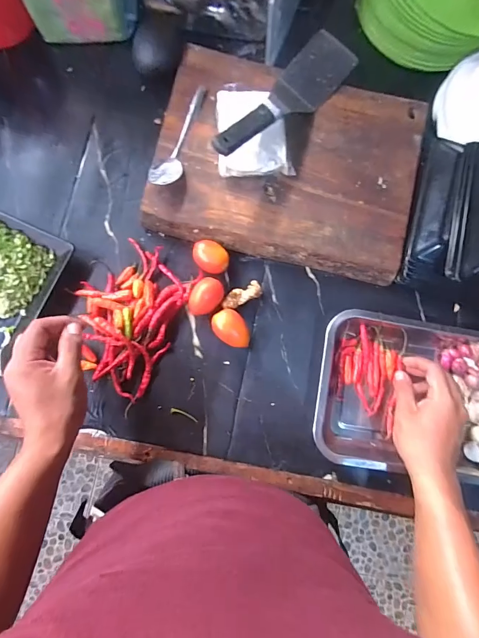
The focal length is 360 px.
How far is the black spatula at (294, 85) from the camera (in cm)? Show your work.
Edges: (338, 40), (225, 156)
True size ≈ 22.4 cm
Size in the image = sqrt((338 - 225)^2 + (156 - 40)^2) = 162 px
Depth = focal length * true size / size in the image = 360 * 22.4 / 162 = 49.8 cm
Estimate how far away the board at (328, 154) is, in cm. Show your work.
Edges: (159, 136), (412, 198)
True size ≈ 38.2 cm
Size in the image = sqrt((412 - 159)^2 + (198 - 136)^2) = 260 px
Depth = focal length * true size / size in the image = 360 * 38.2 / 260 = 52.9 cm
